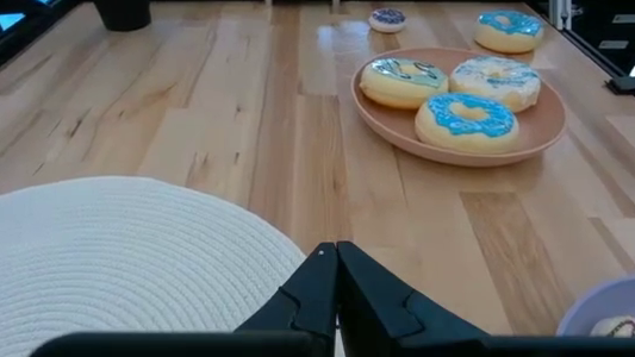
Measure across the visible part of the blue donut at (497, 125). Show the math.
True size ≈ 6.7 cm
Edge pixels: (432, 112), (515, 117)
Size in the image = sqrt((515 - 432)^2 + (117 - 112)^2) = 83 px
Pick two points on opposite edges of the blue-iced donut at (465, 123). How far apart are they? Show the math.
True size ≈ 7.8 cm
Edge pixels: (417, 115), (518, 130)
Size in the image = sqrt((518 - 417)^2 + (130 - 115)^2) = 102 px
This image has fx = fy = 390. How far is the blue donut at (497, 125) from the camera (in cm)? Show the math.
Distance = focal length * true size / size in the image = 390 * 6.7 / 83 = 31.5 cm
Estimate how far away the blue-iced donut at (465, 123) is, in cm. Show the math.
Distance = focal length * true size / size in the image = 390 * 7.8 / 102 = 29.8 cm
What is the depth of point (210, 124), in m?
0.371
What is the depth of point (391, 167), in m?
0.326
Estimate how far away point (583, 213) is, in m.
0.288
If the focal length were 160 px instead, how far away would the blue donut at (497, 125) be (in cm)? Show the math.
Distance = focal length * true size / size in the image = 160 * 6.7 / 83 = 12.9 cm
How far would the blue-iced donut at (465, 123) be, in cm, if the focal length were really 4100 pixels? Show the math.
Distance = focal length * true size / size in the image = 4100 * 7.8 / 102 = 313.5 cm
